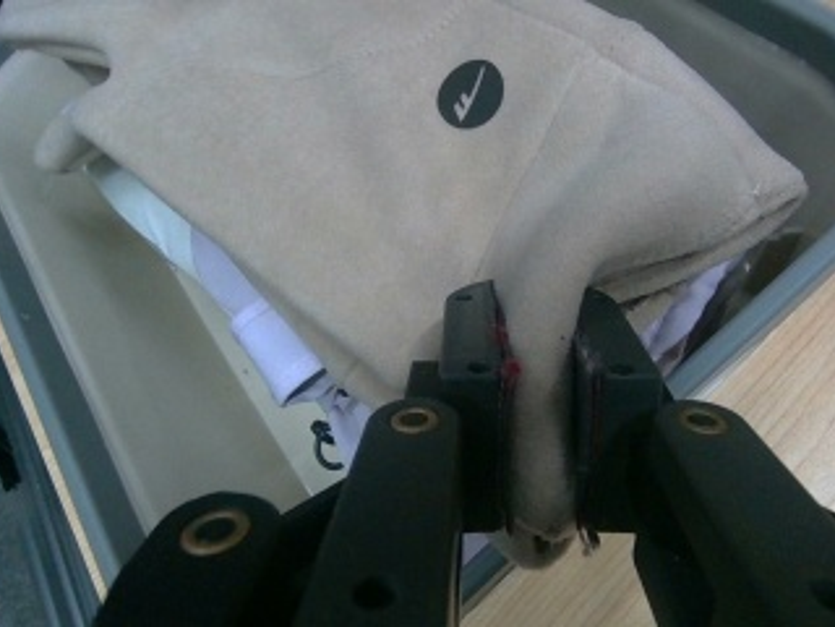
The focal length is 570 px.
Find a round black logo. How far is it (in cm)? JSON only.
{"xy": [470, 95], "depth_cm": 11.6}
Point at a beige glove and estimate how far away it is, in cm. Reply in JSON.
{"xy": [413, 150], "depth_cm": 11.4}
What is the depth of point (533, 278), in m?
0.09
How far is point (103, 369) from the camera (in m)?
0.17
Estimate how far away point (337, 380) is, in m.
0.11
